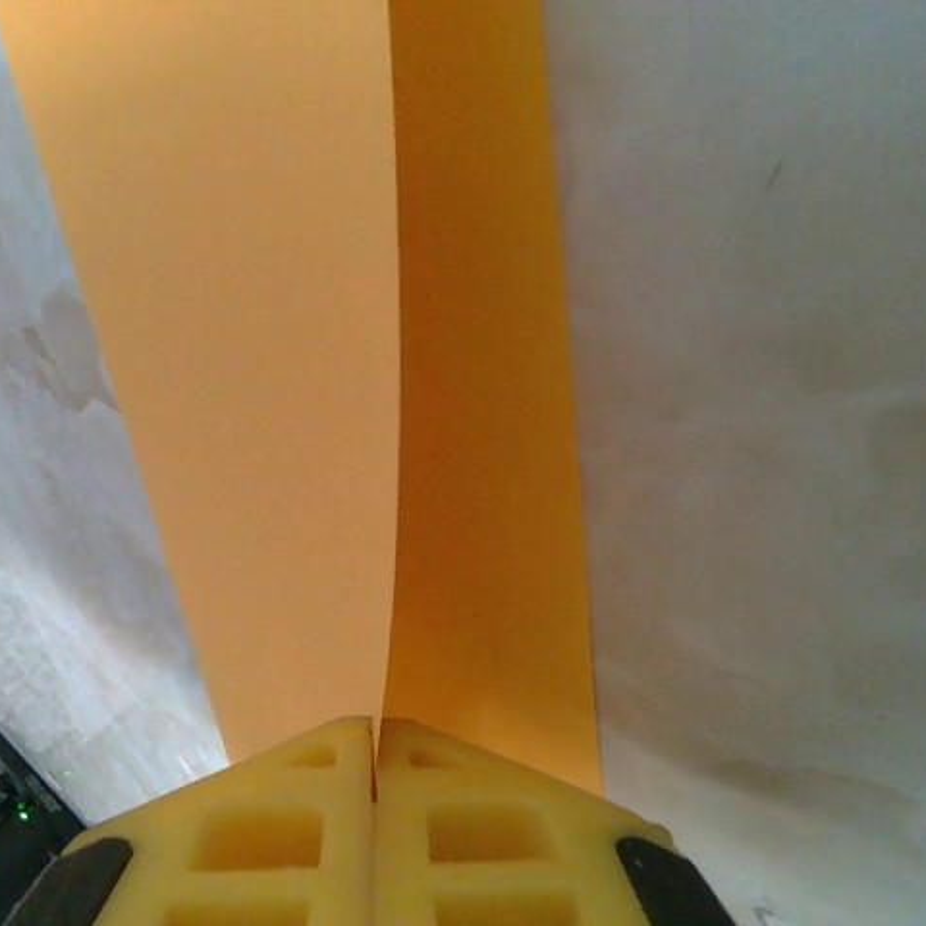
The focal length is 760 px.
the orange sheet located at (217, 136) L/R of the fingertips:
left
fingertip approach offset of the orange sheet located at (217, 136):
3.9 centimeters
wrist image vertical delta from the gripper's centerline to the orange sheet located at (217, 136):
up: 6.9 centimeters
